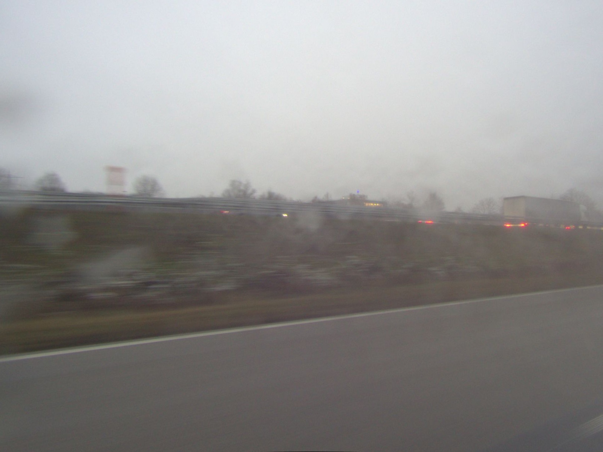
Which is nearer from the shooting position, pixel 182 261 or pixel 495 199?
pixel 182 261

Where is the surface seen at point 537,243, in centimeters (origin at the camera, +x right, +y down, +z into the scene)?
(1885, 138, 2890)

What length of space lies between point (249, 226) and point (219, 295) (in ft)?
24.8

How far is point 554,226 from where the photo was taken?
3353 cm

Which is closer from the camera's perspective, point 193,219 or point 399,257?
point 193,219

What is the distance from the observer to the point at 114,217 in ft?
51.4

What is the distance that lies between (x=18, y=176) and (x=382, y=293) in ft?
54.2

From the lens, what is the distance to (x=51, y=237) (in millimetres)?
13896

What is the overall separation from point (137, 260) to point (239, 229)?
15.8ft

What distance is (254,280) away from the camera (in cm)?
1505

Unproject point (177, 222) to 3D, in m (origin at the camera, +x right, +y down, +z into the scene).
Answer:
(-5.42, -0.15, 16.49)

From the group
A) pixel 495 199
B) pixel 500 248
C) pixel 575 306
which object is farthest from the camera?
pixel 495 199

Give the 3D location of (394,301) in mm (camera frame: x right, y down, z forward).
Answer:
(1916, 1509, 7577)

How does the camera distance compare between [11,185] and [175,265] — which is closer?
[175,265]

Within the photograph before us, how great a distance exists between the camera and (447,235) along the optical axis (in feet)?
79.6

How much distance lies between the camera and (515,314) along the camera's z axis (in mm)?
6656

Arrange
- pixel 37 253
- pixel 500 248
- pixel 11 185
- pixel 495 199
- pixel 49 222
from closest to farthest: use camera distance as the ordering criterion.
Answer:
1. pixel 37 253
2. pixel 49 222
3. pixel 11 185
4. pixel 500 248
5. pixel 495 199

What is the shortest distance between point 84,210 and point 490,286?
15.2m

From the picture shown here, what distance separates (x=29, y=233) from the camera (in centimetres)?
1380

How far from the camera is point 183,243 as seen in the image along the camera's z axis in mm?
15628

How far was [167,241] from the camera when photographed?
50.5 feet

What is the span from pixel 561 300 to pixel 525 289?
5.16 feet

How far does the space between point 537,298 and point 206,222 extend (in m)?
13.4
